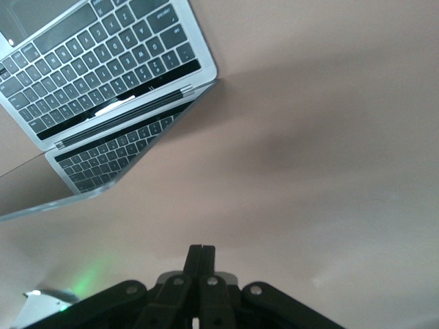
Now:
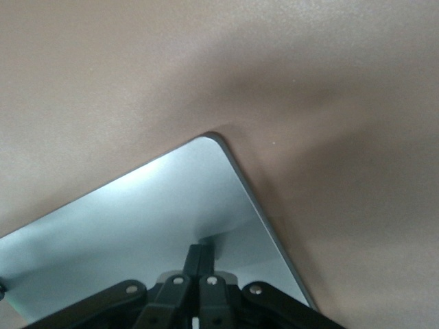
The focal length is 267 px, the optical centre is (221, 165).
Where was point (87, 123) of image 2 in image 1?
out of view
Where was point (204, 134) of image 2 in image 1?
out of view
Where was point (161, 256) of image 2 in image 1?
out of view
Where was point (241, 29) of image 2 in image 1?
out of view
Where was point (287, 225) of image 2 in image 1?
out of view
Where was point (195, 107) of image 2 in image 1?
out of view
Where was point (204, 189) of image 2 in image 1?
out of view
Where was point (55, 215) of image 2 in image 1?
out of view
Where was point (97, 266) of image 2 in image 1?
out of view
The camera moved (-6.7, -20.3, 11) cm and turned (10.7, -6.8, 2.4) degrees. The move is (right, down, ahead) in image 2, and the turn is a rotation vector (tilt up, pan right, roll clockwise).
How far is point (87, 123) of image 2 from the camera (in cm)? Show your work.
Same point in image 1: out of view, so can't triangulate
Depth ~ 15.9 cm
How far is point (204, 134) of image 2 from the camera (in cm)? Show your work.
Same point in image 1: out of view, so can't triangulate
Depth ~ 13.7 cm
